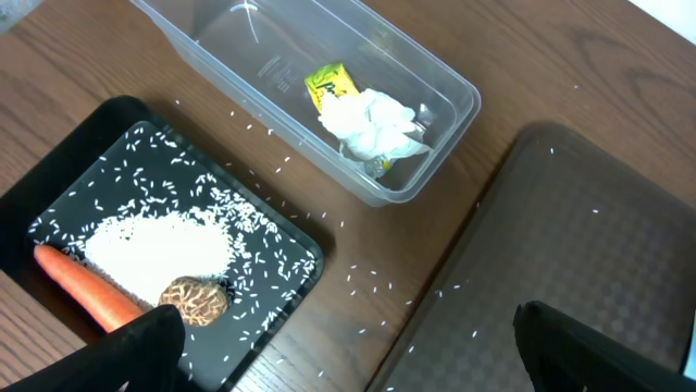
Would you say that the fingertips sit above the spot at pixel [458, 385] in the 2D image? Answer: Yes.
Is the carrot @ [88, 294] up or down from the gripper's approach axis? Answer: Down.
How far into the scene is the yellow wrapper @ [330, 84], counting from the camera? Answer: 369 millimetres.
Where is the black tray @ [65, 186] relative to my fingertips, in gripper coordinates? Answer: Left by 287 millimetres, down by 74 millimetres, forward by 249 millimetres.
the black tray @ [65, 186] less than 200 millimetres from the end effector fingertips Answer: No.
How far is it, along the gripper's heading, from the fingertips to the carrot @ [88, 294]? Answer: 176 millimetres.
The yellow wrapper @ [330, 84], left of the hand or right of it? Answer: Left.
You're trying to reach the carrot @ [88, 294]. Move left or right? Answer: Left.
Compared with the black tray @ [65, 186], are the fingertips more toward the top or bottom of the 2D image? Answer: Bottom.
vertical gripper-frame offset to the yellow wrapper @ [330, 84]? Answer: Up by 15 millimetres.
